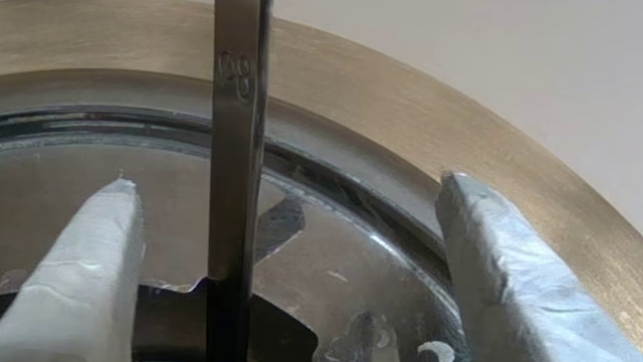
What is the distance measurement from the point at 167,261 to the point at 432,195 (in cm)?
6.6

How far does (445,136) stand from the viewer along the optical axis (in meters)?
0.174

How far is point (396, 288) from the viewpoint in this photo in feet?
0.494

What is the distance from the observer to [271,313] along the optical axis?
0.145 m

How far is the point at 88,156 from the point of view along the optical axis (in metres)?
0.159

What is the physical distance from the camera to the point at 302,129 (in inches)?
6.61

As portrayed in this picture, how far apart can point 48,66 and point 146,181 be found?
0.143 feet

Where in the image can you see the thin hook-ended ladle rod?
[244,67]

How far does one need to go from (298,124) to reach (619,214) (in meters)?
0.080

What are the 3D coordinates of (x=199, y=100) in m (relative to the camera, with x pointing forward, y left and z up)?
(0.168, 0.032, 0.021)

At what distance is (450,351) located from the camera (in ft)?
0.474

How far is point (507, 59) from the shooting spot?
20.1cm

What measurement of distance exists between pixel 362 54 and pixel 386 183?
0.040 m

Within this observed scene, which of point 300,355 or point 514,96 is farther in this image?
point 514,96

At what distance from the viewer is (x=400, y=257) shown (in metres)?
0.154

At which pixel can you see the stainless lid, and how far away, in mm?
(373, 290), 150 mm

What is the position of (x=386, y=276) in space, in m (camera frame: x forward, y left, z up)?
(0.152, -0.014, -0.022)
